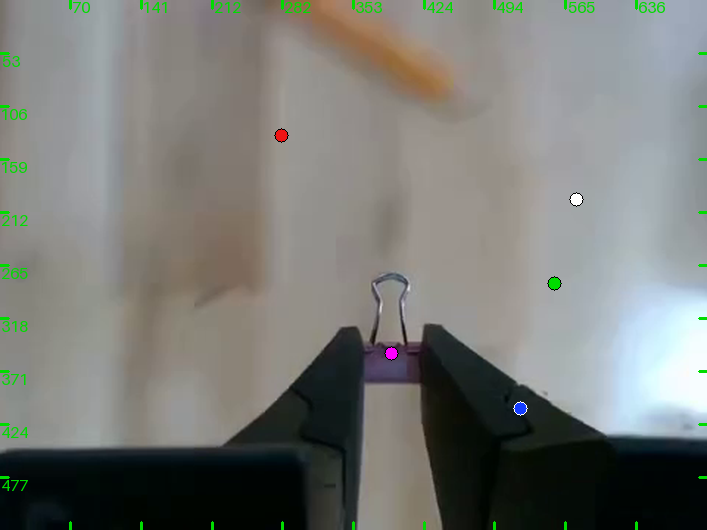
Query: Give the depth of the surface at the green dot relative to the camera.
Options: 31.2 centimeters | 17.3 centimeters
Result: 17.3 centimeters
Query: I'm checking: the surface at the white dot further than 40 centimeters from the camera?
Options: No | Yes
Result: No
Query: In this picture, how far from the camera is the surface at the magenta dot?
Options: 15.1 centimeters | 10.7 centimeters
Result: 10.7 centimeters
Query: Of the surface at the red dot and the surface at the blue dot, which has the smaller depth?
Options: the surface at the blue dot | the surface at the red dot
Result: the surface at the blue dot
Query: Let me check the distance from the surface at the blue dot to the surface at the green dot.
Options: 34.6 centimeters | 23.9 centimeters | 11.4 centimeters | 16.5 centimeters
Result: 11.4 centimeters
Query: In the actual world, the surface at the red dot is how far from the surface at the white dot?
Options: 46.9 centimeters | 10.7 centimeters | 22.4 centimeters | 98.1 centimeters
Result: 10.7 centimeters
